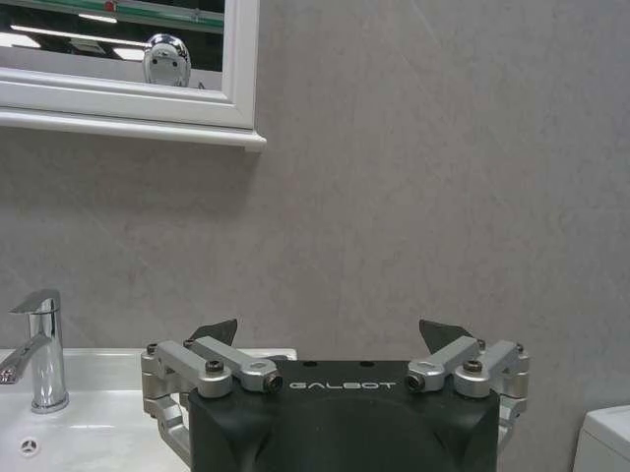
Operator: Depth-wise, the point at (x=46, y=307) or the point at (x=530, y=440): which comes first? Return JSON.
Robot: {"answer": "point at (x=46, y=307)"}
Operator: Depth-wise, the point at (x=108, y=321) or the point at (x=576, y=362): which comes first? Return JSON.
Robot: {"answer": "point at (x=108, y=321)"}
Operator: Depth-wise, the point at (x=140, y=439) or the point at (x=577, y=417): which comes first? Return JSON.
Robot: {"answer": "point at (x=140, y=439)"}
Operator: Say the depth of the point at (x=37, y=83). I need it in mm. Return JSON.
Robot: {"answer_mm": 484}
Operator: I want to know how far the point at (x=530, y=440) is from the point at (x=577, y=417). I need it in mm. Return JSON.
Robot: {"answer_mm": 119}
Operator: What's the length of the vector from the point at (x=37, y=83) to the point at (x=46, y=307) in mm? Return JSON.
Robot: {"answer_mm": 307}
